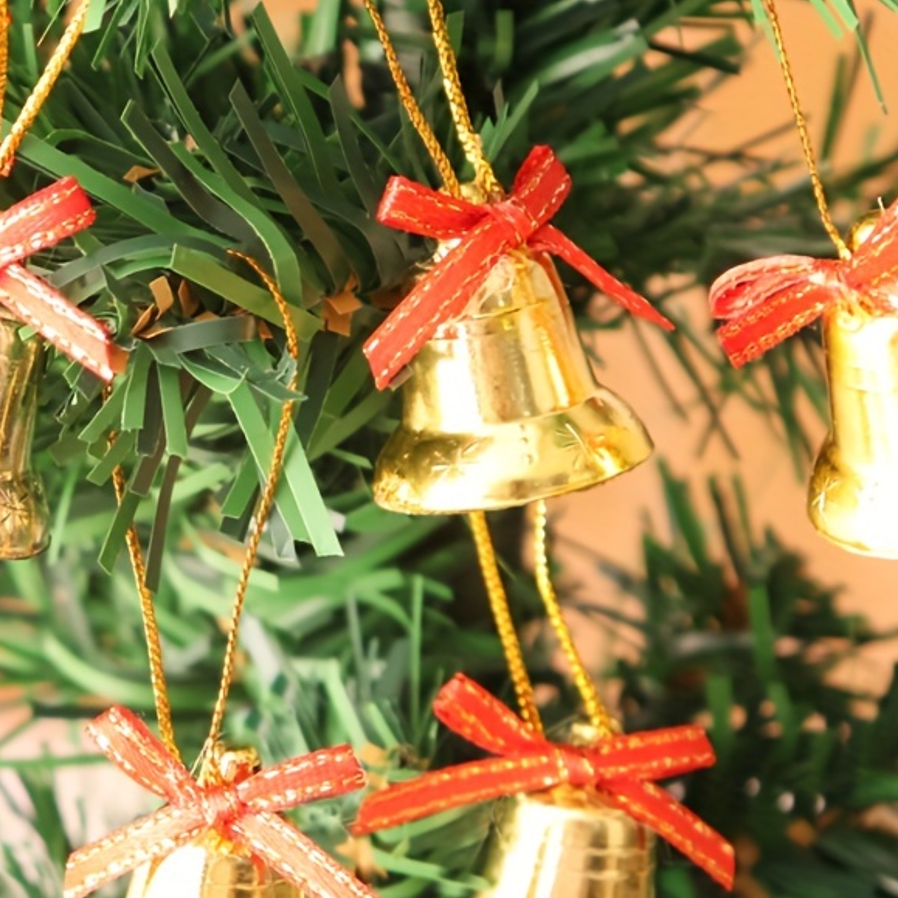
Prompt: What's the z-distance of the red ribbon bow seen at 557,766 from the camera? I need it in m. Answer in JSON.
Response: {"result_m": 0.22}

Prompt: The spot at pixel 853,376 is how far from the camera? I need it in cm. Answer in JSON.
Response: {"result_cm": 21}

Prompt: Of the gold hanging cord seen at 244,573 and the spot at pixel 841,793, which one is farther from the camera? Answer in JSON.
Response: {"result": "spot at pixel 841,793"}

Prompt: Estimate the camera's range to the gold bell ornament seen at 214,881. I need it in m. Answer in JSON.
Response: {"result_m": 0.21}

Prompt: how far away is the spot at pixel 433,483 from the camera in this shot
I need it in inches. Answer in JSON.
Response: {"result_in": 8}

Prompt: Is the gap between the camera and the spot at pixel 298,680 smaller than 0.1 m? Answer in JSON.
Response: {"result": false}

